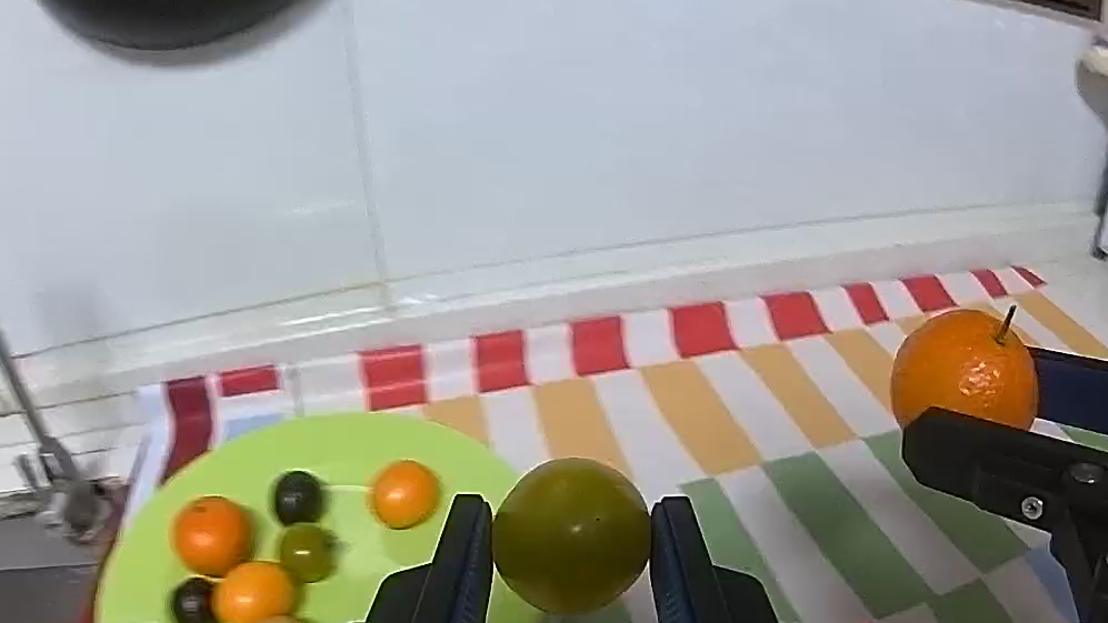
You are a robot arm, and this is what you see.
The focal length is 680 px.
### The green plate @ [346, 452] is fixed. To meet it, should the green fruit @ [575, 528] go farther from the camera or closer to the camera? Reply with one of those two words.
farther

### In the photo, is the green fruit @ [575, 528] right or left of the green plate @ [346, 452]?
right

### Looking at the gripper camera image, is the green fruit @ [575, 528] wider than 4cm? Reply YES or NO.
NO

